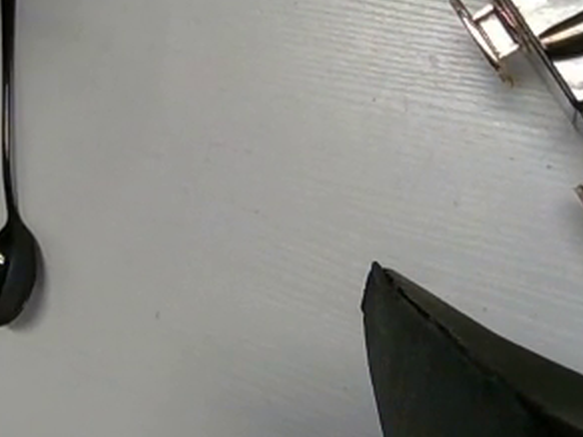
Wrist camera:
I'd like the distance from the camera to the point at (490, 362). 0.101 metres
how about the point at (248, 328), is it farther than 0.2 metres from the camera yes
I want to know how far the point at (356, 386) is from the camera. 0.349 metres
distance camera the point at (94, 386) 0.390 metres
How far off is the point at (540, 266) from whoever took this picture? 0.325 metres
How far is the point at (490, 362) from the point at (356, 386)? 0.253 metres
